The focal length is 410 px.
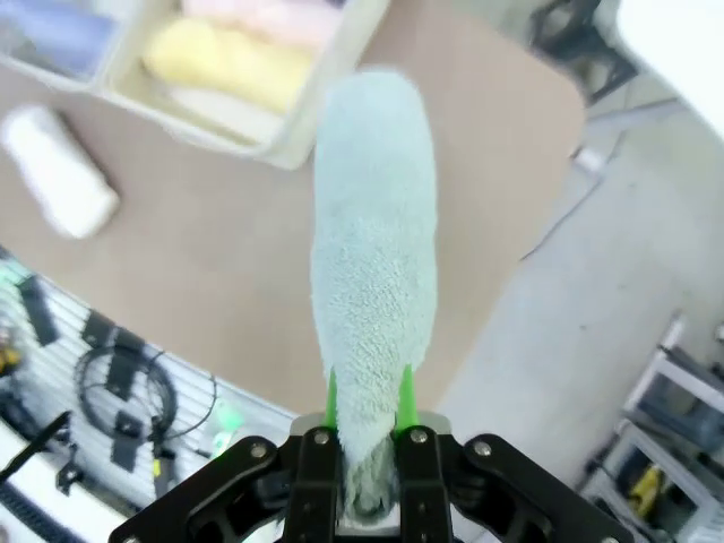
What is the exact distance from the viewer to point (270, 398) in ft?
1.828

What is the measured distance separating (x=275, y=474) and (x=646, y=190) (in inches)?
71.39

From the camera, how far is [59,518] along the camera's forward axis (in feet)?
2.322

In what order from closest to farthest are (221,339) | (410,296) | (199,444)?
(410,296) → (221,339) → (199,444)

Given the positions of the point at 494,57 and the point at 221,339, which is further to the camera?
the point at 221,339

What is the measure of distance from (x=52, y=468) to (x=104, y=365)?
347 millimetres

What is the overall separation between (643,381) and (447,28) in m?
1.787

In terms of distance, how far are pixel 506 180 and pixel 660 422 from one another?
67.41 inches

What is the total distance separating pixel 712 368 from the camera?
1567mm

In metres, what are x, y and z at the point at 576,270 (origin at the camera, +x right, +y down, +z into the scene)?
(0.831, -0.039, 1.454)

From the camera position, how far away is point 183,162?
0.488 metres

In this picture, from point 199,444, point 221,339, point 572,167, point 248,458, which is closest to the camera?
point 248,458

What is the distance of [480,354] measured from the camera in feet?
4.960

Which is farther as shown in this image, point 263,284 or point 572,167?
point 572,167

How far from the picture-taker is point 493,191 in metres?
0.499

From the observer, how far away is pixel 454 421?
5.137ft

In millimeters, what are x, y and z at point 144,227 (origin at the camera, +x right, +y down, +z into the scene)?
(-299, -72, 505)

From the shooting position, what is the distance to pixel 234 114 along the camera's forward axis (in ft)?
1.551

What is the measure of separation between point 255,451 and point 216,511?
20 millimetres

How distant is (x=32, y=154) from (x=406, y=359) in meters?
0.564

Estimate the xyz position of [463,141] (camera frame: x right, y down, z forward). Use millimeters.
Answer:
(126, -174, 486)

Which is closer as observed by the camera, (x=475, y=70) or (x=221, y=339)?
(x=475, y=70)

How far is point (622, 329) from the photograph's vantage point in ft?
4.941
